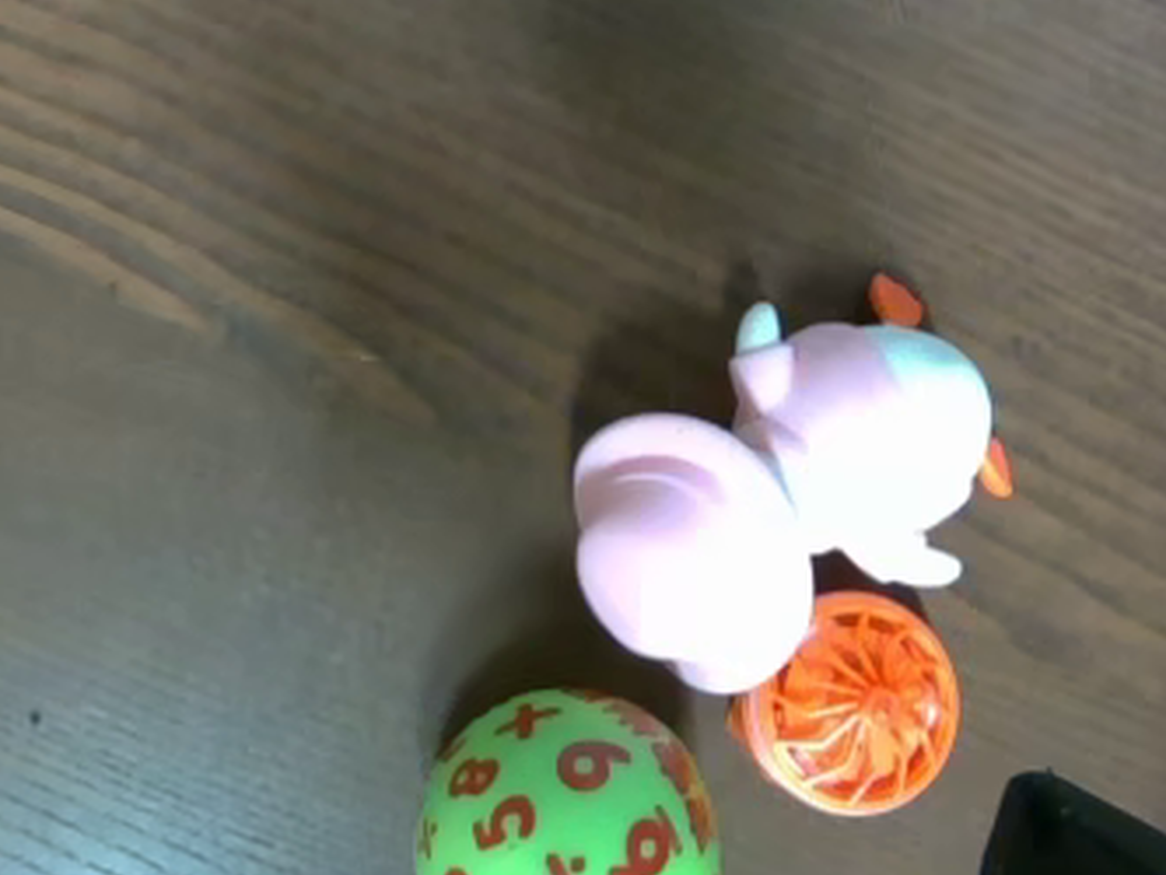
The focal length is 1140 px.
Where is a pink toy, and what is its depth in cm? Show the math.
Location: (842, 470)
Edge pixels: (581, 587), (977, 378)
Apparent span = sqrt((977 - 581)^2 + (587 - 378)^2) = 448 px
Actual span ≈ 10.1 cm
Depth = focal length * actual span / apparent span = 1140 * 10.1 / 448 = 25.7 cm
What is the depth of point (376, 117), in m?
0.305
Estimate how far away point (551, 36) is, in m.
0.312
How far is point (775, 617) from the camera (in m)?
0.248
